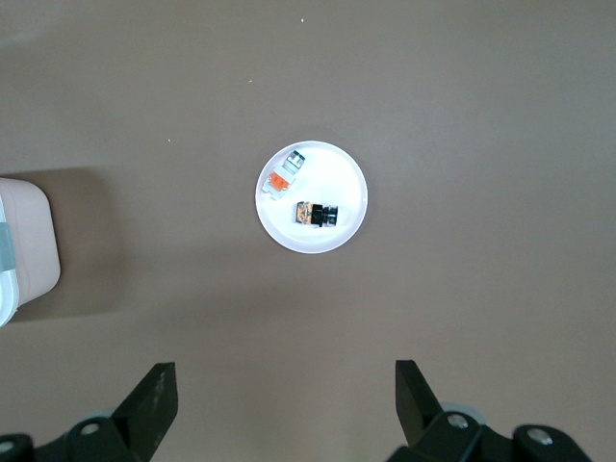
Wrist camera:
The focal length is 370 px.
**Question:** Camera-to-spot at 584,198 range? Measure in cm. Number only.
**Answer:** 62.0

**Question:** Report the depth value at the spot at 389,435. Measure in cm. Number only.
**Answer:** 67.4

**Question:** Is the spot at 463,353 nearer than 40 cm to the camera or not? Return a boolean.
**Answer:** false

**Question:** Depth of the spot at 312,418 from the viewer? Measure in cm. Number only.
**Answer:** 67.1

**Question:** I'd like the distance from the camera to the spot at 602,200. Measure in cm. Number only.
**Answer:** 62.0

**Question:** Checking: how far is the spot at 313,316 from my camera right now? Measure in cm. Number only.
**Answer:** 65.0

